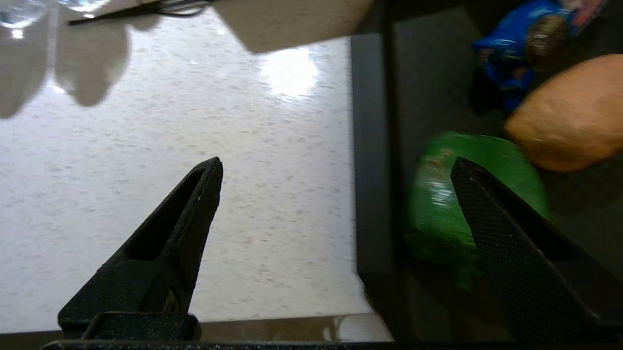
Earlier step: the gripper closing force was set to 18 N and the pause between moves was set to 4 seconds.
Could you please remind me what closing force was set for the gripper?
18 N
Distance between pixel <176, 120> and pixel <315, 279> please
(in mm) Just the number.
173
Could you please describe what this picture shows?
A gripper is held over a pale speckled counter beside a dark tray containing a green object, a rounded orange-tan object and a shiny blue item.
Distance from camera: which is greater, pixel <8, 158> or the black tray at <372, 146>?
pixel <8, 158>
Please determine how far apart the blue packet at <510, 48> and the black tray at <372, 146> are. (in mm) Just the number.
110
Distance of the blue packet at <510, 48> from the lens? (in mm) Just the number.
204
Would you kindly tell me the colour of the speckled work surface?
The speckled surface is whitish.
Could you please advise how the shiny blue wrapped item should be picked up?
Gently, without squeezing hard.
